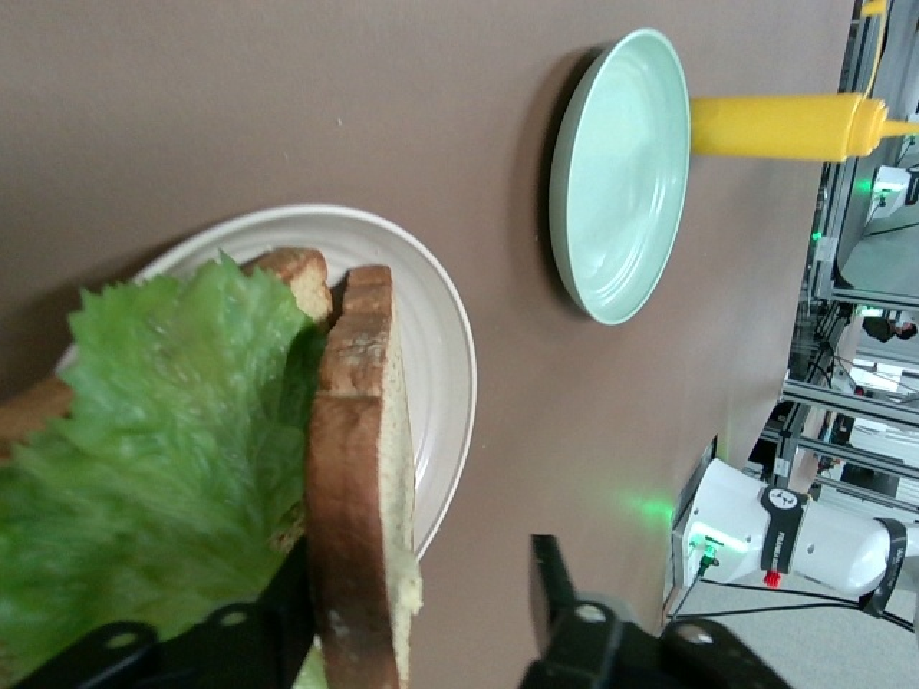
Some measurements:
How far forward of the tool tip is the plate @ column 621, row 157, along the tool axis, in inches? ~10.5 inches
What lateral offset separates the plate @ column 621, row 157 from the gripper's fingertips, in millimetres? 127 millimetres right
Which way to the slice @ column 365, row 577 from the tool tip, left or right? left
